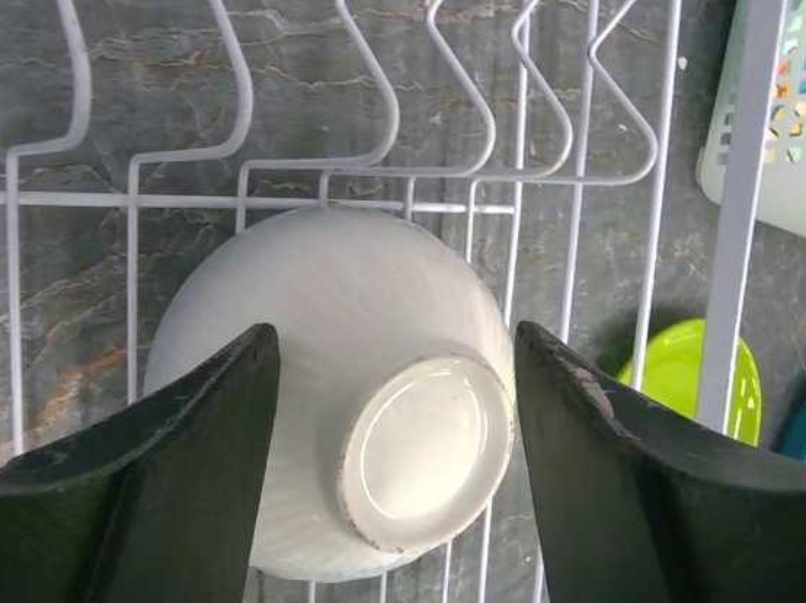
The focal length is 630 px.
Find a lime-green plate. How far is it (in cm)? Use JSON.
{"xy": [672, 352], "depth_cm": 33.7}
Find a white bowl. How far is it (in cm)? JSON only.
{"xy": [390, 449], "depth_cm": 14.6}
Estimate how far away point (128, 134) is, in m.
0.198
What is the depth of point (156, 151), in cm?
20.3
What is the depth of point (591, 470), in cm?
8.6
